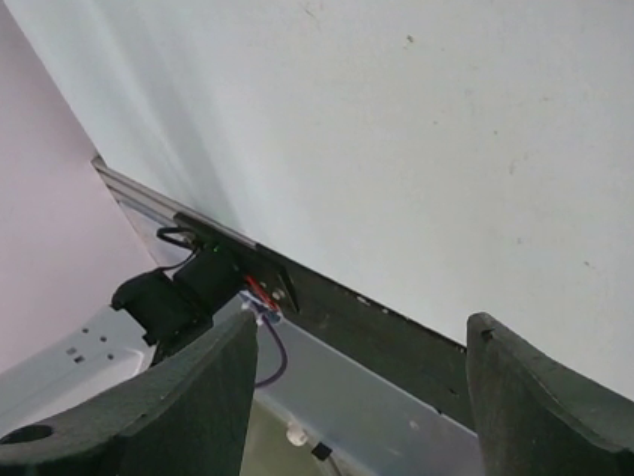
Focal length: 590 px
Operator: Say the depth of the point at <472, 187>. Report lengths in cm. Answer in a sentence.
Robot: The z-distance from the camera to the point at <472, 187> is 32.1 centimeters.
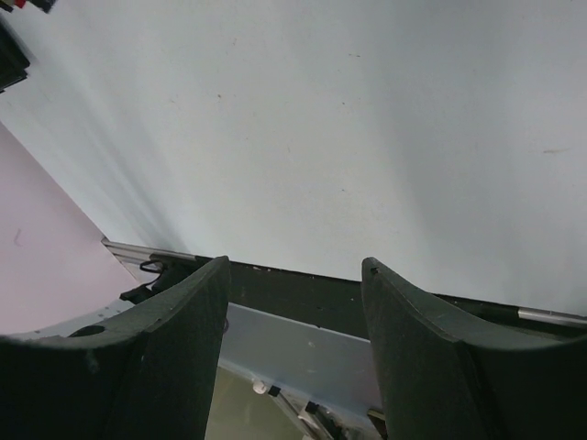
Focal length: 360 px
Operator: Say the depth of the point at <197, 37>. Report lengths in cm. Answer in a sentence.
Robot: The z-distance from the camera to the point at <197, 37> is 29.9 centimeters.
